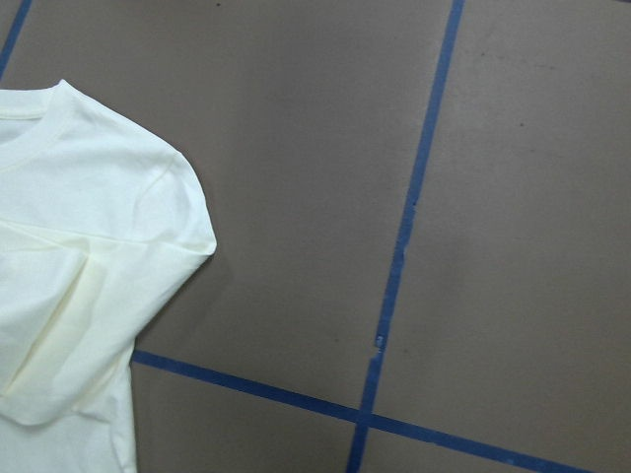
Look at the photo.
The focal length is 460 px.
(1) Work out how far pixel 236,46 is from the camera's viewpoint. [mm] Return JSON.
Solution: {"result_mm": 419}
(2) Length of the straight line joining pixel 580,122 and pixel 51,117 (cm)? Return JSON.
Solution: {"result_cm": 46.6}
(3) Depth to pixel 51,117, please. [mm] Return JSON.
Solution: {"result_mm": 414}
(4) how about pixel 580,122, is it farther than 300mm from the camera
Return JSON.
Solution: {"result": true}
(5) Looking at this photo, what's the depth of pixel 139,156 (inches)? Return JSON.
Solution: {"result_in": 15.9}
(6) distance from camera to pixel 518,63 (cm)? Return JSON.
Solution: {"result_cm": 40.1}
